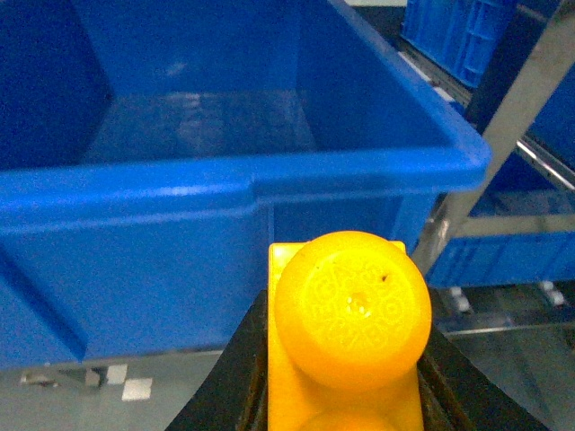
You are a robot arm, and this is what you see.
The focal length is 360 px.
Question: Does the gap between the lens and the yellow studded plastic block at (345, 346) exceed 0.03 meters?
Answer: Yes

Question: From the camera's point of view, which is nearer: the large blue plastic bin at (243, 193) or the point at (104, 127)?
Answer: The large blue plastic bin at (243, 193)

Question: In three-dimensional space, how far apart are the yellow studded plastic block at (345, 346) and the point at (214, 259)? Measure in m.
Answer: ~0.139 meters

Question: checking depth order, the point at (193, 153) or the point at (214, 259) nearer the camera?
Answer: The point at (214, 259)

